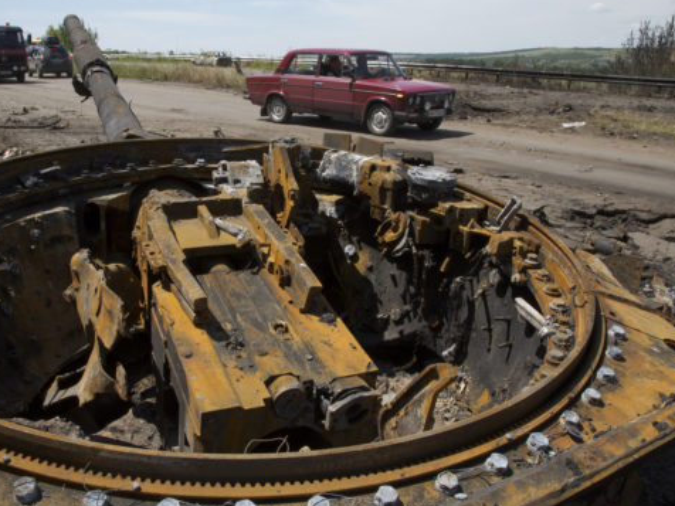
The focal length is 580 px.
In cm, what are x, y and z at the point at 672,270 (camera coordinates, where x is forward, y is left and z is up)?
(691, -386, -20)

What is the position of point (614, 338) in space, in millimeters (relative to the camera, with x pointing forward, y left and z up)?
(2808, -1309, -405)

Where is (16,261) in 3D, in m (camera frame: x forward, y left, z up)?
(4.61, 2.66, -0.07)

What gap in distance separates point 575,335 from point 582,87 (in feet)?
79.3

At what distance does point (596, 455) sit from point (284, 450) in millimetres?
1742

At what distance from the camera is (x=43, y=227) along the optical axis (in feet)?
15.6

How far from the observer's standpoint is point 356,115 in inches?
571

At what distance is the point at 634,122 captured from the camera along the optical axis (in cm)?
1689

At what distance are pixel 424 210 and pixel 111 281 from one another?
252 centimetres

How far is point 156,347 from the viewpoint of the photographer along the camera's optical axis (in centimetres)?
374

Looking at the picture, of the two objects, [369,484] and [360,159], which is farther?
[360,159]

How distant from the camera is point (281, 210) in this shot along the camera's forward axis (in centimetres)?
526

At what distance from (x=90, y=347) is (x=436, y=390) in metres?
3.06

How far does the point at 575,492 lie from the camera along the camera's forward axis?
1782 millimetres

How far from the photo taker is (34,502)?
165 cm

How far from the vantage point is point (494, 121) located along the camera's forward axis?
1775 centimetres

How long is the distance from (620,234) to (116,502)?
778 centimetres

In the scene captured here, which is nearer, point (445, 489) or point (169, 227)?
point (445, 489)

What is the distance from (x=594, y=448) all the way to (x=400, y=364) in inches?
135

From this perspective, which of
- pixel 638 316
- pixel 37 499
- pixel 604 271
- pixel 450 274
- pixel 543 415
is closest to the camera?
pixel 37 499

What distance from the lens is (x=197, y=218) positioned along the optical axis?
447 cm

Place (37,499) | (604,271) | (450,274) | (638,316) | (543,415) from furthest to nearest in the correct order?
(450,274)
(604,271)
(638,316)
(543,415)
(37,499)

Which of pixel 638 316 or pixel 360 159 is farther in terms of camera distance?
pixel 360 159
